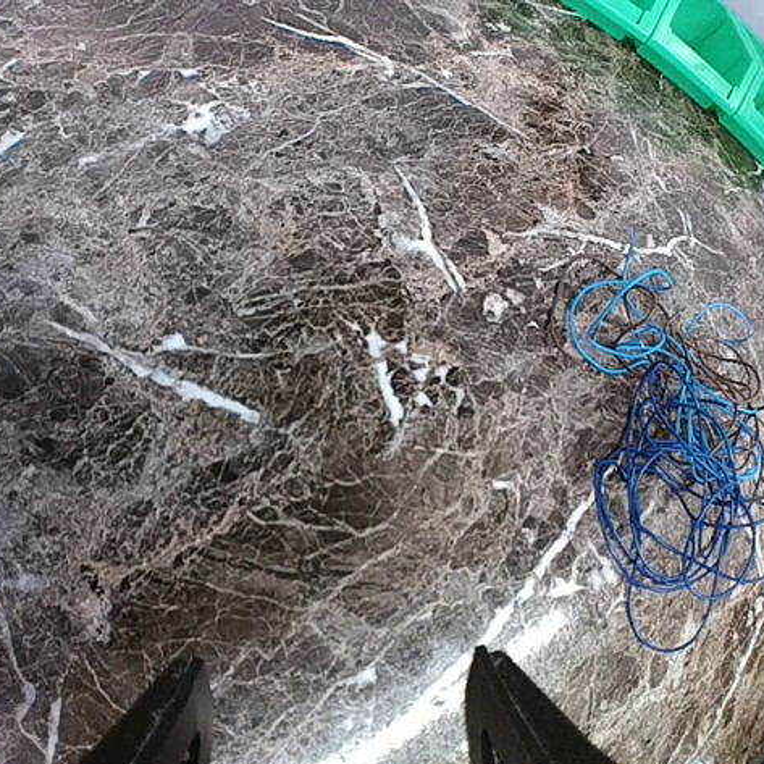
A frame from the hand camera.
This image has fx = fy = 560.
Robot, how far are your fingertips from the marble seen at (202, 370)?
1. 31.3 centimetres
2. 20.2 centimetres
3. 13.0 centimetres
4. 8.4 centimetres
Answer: 3
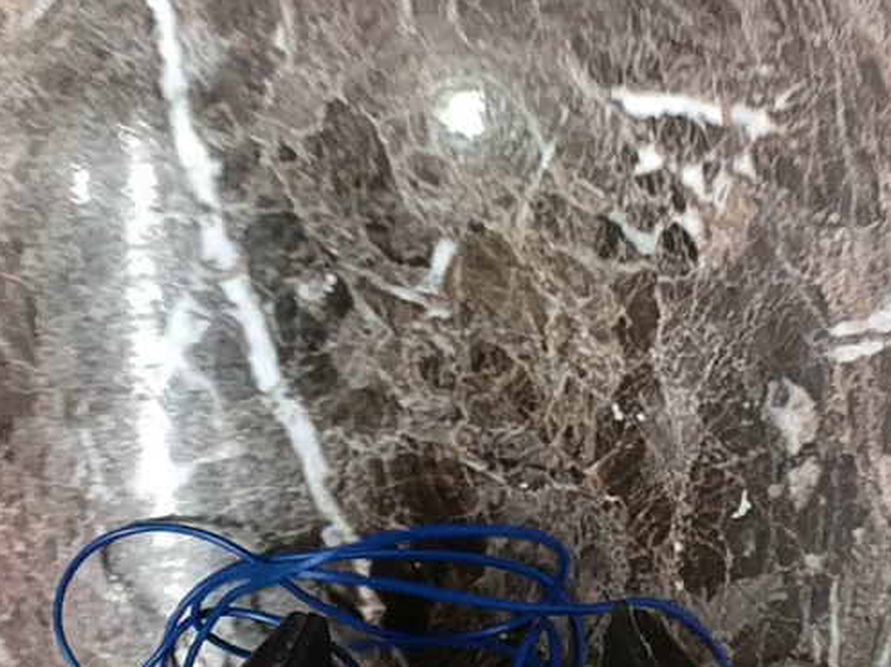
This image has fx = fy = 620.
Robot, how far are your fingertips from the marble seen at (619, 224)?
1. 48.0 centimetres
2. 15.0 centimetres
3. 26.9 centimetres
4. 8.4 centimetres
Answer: 4
